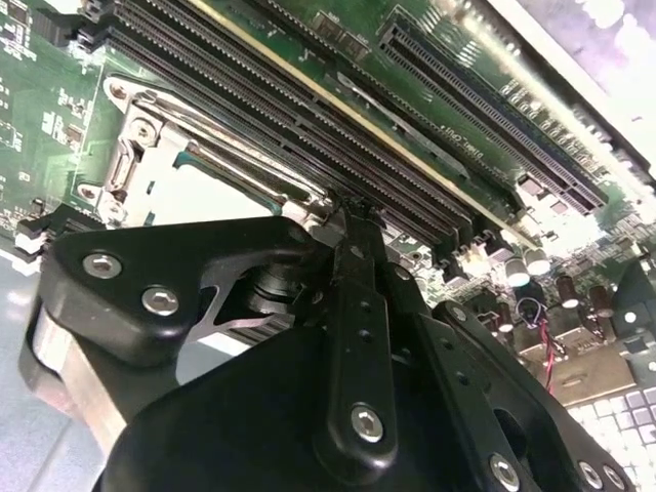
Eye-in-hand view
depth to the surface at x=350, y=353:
7.5 cm
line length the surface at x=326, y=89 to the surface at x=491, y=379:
8.8 cm
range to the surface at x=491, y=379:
9.8 cm
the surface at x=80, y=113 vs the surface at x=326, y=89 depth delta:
2.7 cm
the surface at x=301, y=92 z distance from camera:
12.3 cm
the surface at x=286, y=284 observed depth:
10.9 cm
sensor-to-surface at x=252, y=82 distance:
12.3 cm
